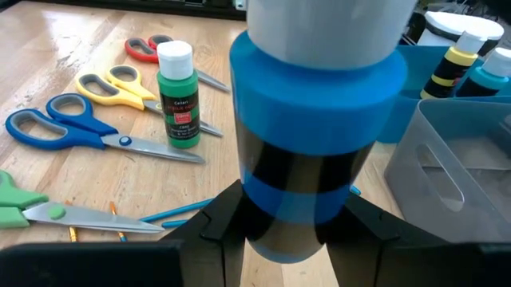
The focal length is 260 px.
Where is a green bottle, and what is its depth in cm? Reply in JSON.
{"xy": [178, 78], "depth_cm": 20.7}
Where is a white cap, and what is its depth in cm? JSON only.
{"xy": [174, 51], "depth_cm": 19.8}
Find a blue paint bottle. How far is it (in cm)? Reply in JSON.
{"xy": [487, 80], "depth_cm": 28.5}
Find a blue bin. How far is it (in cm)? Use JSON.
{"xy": [423, 56], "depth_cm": 36.3}
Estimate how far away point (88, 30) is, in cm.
41.9
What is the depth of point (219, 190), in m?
0.230
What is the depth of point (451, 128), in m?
0.293
